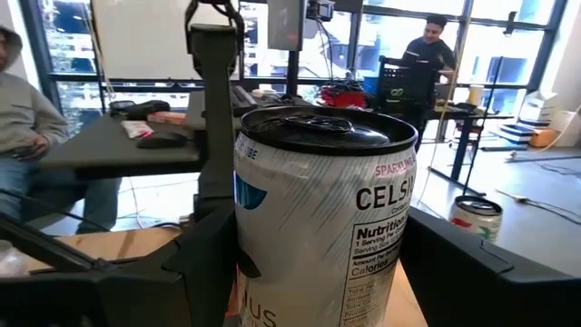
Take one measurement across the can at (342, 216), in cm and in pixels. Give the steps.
Real span ~ 4.9 cm
Opposite edges: (236, 216), (407, 216)
Apparent span = 407 - 236 = 171 px
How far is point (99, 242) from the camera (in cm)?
50.3
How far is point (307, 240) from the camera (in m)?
0.08
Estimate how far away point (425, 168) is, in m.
3.33
